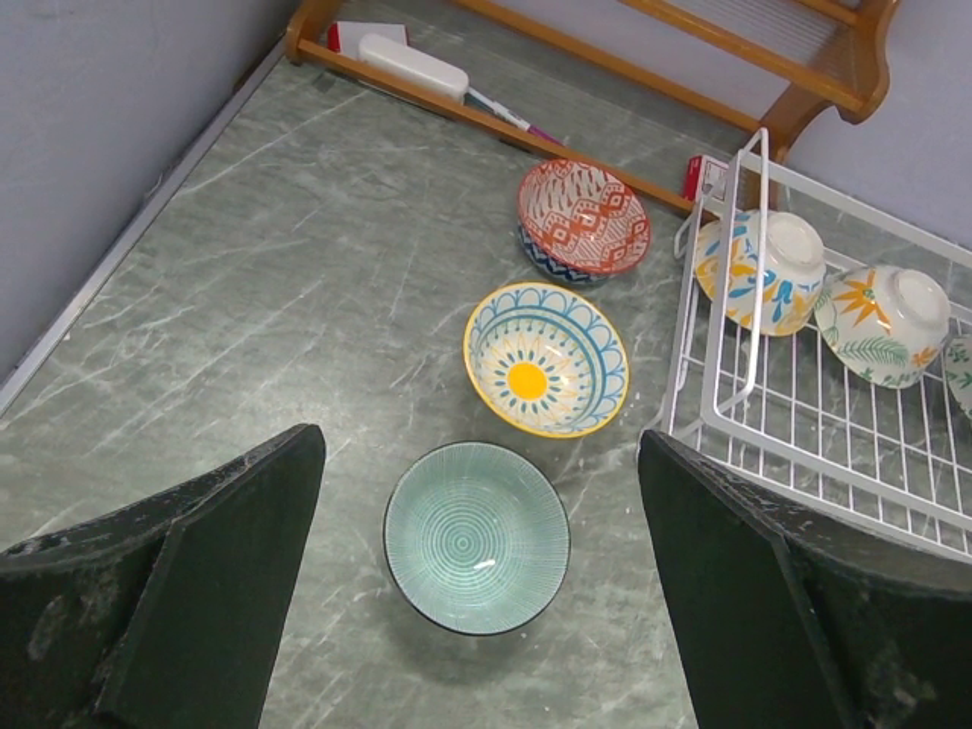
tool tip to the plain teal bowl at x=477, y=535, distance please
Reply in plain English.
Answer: 0.261 m away.
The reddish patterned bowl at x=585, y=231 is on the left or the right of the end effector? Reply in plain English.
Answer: Right.
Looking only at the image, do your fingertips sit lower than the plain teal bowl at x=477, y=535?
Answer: No.
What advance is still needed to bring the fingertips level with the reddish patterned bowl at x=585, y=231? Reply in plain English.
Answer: The reddish patterned bowl at x=585, y=231: 0.360 m.
